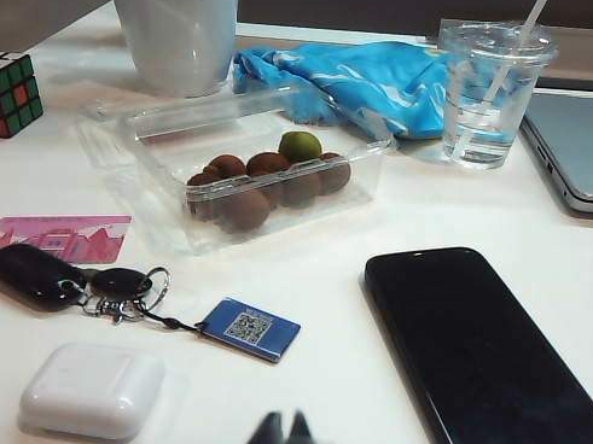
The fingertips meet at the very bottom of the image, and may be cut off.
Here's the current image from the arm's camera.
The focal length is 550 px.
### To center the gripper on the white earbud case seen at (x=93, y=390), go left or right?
left

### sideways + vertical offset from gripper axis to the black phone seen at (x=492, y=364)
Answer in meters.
Move 0.086m right and 0.125m down.

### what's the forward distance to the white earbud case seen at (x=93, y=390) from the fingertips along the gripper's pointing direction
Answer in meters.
0.109m along the approach axis.

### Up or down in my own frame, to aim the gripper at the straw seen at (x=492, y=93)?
Shift down.

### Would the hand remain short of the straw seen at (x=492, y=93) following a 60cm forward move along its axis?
No

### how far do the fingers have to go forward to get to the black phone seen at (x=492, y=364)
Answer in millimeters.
146mm from the fingertips.

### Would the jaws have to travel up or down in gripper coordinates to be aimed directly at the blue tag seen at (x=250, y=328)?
The gripper should go down.

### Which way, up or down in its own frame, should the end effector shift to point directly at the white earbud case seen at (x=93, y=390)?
Go down.

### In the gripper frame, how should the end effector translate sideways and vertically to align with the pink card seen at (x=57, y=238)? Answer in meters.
Move the gripper 0.179m left and 0.111m down.

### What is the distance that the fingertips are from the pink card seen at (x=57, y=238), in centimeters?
It's 32.4cm.

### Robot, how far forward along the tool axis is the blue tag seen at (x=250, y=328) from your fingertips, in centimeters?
The blue tag seen at (x=250, y=328): 16.9cm.

